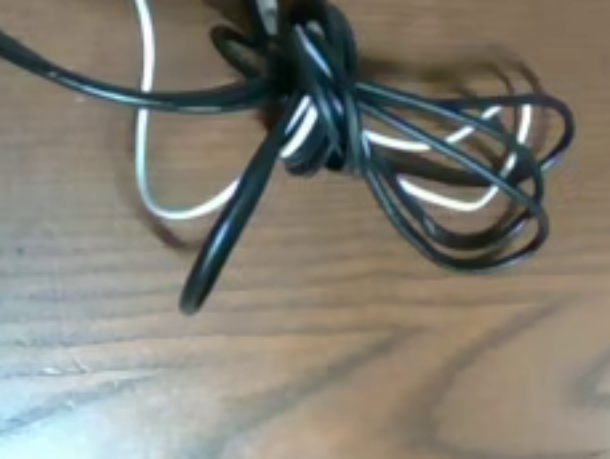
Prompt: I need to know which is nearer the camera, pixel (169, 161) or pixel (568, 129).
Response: Pixel (169, 161)

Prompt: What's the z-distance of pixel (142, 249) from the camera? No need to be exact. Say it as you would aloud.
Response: Thirty-one centimetres

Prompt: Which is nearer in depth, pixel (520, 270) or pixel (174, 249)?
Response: Pixel (174, 249)

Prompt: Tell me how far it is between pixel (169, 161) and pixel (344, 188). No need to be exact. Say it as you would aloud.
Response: Seven centimetres

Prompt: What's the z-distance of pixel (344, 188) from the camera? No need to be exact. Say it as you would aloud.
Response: Thirty-four centimetres

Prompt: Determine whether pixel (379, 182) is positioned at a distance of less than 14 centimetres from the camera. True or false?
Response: False

